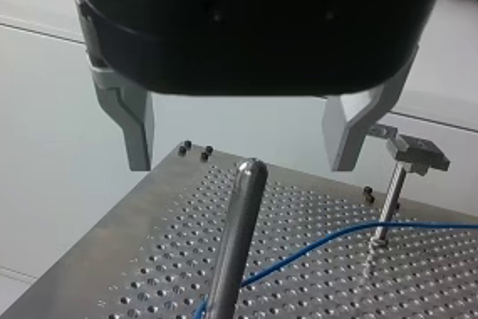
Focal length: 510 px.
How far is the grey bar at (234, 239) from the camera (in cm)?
18.2
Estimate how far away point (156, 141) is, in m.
1.223
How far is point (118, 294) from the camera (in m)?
0.352
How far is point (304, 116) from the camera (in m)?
1.121
